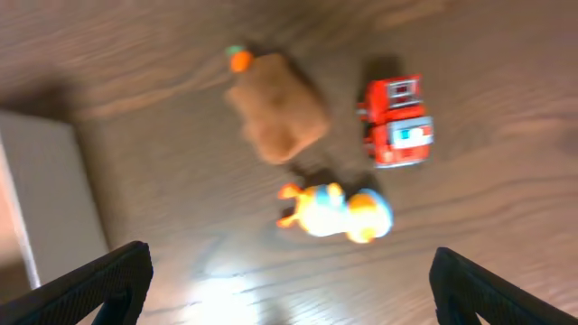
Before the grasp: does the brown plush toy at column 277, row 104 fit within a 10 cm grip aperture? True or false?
True
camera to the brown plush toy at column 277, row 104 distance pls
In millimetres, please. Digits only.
290
